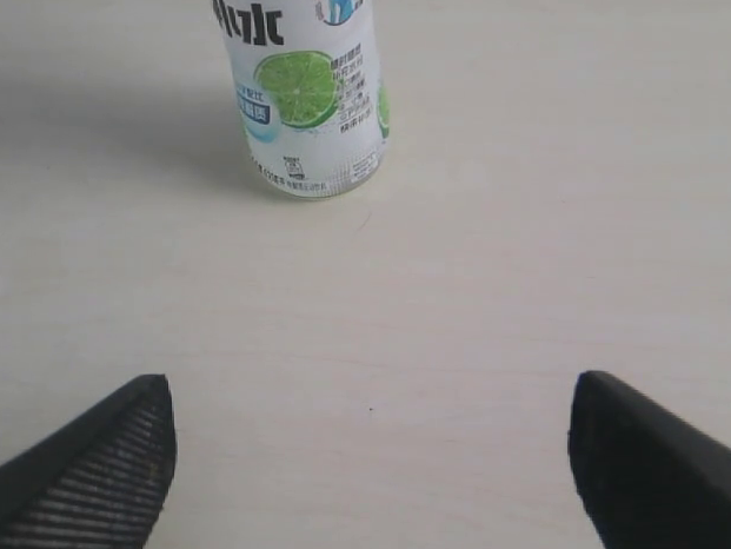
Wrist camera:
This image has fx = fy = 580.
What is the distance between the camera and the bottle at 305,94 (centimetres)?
22.6

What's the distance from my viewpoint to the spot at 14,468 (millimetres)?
76

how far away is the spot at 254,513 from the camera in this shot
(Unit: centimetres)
21.9

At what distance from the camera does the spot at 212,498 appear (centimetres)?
22.2

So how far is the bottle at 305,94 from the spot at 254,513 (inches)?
6.3

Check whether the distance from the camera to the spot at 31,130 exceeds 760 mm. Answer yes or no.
no

